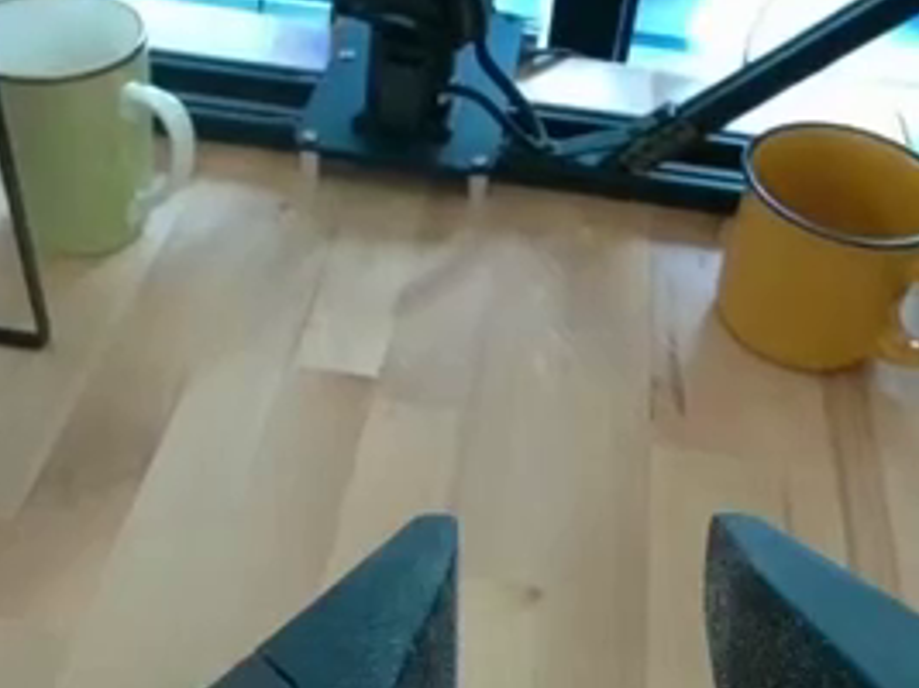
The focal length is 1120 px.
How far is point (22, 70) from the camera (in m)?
0.55
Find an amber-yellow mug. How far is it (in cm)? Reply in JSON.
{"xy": [803, 266], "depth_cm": 57.8}
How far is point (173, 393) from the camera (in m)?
0.57
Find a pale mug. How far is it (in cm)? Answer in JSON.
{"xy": [70, 46], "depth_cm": 56.8}
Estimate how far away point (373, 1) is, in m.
0.64
